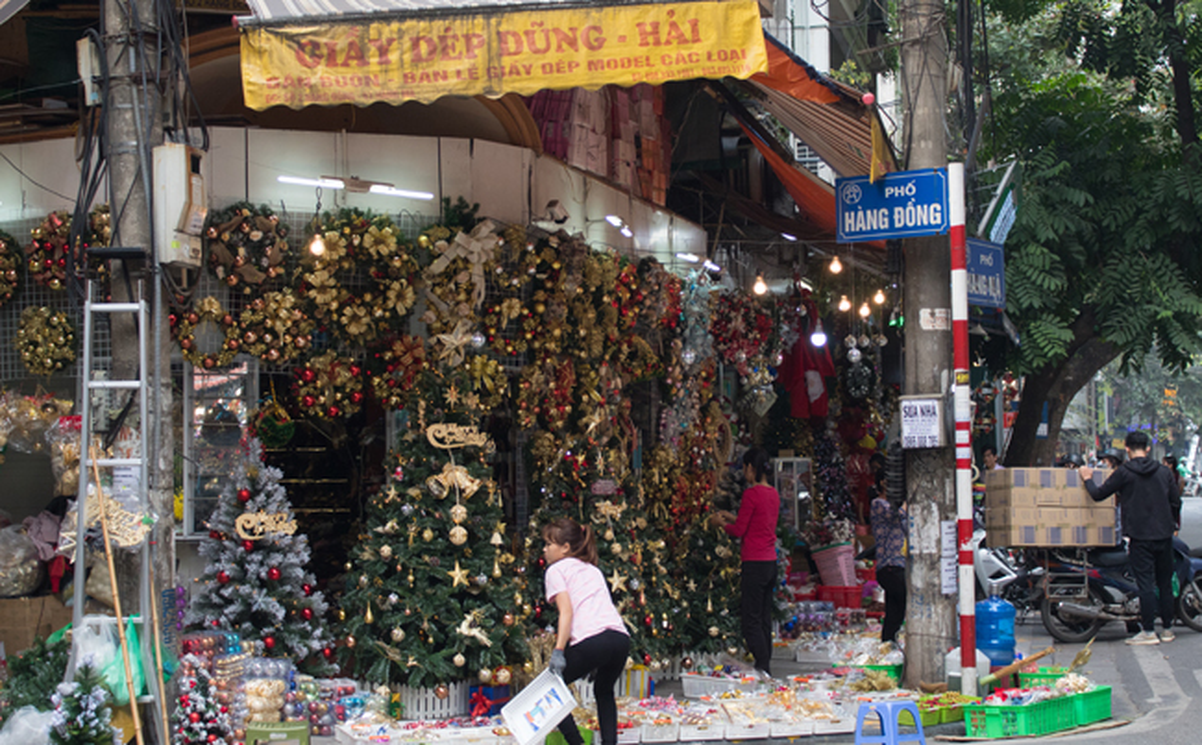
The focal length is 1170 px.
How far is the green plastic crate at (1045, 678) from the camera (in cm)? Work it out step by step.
Edges: (1018, 678), (1065, 674)
Real span ≈ 33.9 cm
Span in the image = √((1065 − 1018)² + (678 − 674)²) = 47 px
Distance = focal length × real span / span in the image = 1170 × 33.9 / 47 = 843.9 cm
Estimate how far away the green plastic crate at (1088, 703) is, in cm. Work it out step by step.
Edges: (1073, 709), (1111, 699)
Real span ≈ 26.4 cm
Span in the image = √((1111 − 1073)² + (709 − 699)²) = 39 px
Distance = focal length × real span / span in the image = 1170 × 26.4 / 39 = 792.0 cm
